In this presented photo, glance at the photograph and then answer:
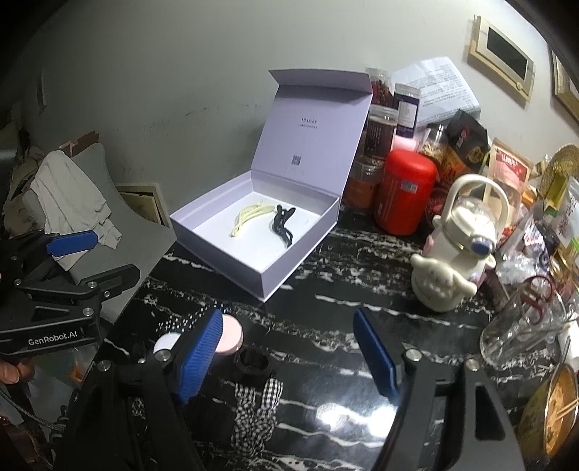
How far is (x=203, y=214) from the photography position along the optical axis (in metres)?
0.420

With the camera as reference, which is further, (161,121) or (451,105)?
(161,121)

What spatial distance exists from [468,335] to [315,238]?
30.6cm

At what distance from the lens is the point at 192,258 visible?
36.4 centimetres

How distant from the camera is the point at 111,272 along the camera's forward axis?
0.121 metres

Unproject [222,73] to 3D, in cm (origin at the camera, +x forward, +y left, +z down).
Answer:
(46.8, 18.5, -50.5)

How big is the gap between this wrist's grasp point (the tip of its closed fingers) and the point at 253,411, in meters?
0.143

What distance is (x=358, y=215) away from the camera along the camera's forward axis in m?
0.457

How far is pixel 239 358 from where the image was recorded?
20.9 cm

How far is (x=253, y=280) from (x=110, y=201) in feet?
2.790

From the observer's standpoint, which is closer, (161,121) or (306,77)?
(306,77)

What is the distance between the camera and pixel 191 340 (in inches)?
3.30

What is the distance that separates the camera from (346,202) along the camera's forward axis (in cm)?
46.5

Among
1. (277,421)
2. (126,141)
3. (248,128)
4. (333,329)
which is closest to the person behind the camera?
(277,421)

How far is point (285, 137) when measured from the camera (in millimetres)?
429

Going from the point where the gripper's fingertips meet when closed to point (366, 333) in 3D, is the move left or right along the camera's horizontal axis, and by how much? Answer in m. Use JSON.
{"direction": "right", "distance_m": 0.036}

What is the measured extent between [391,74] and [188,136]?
0.640 meters

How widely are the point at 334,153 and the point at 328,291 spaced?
9.91 inches

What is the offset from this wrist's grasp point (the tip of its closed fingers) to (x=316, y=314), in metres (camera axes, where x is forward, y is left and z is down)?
(0.159, -0.038, 0.049)

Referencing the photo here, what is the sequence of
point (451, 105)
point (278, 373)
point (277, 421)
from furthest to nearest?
1. point (451, 105)
2. point (278, 373)
3. point (277, 421)

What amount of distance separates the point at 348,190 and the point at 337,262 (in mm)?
177

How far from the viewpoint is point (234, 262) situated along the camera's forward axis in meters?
0.289

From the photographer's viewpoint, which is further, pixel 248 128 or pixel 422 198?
pixel 248 128

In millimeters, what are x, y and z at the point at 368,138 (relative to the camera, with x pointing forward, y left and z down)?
(369, -156, -216)

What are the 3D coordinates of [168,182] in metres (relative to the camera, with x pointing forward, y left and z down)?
(0.784, 0.485, -0.277)

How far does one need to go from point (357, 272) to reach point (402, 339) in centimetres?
13.0

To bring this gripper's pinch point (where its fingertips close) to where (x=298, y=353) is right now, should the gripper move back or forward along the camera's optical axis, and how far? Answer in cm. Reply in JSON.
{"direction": "forward", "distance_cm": 11.8}
